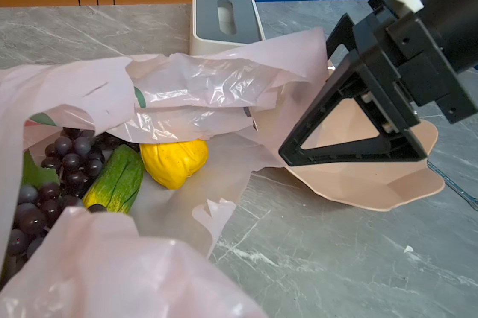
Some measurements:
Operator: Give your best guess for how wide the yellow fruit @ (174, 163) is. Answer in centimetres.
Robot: 6.6 centimetres
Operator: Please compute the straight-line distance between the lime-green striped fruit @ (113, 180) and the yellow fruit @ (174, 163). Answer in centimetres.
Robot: 6.2 centimetres
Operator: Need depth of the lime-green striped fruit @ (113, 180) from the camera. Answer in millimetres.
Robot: 286 millimetres
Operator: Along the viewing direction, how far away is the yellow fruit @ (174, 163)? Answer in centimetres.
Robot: 29.8 centimetres
